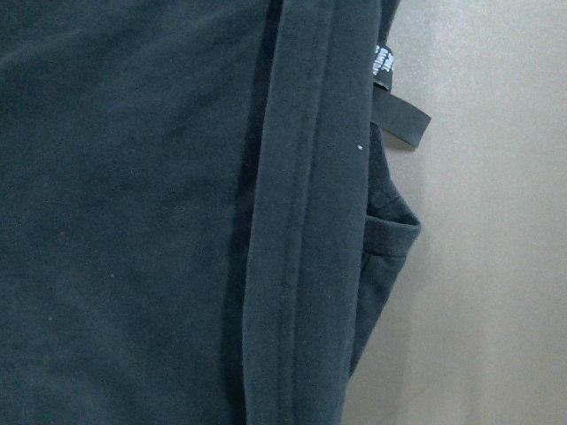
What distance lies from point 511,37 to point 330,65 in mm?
107

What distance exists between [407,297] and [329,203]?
2.47 inches

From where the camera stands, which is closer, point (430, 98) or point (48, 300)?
point (48, 300)

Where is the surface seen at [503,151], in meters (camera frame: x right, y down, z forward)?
(0.108, -0.029, 0.202)

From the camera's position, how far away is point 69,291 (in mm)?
180

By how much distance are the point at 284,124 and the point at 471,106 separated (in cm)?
10.0

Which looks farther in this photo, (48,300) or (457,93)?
(457,93)

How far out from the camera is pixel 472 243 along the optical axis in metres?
0.195

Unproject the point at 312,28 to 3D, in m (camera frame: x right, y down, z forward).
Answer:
(0.012, -0.077, 0.174)

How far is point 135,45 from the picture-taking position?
19.6 cm

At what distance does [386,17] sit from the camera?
7.98 inches

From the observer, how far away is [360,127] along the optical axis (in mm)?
173

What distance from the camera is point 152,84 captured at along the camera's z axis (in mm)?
194

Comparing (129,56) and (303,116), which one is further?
(129,56)

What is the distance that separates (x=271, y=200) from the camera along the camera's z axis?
0.168m

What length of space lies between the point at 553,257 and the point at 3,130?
26.5cm

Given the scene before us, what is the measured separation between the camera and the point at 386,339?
0.188 m

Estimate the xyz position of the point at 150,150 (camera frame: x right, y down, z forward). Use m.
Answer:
(-0.062, -0.028, 0.190)

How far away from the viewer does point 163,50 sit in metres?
0.196

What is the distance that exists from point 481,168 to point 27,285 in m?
0.217

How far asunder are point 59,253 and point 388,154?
15.9 centimetres
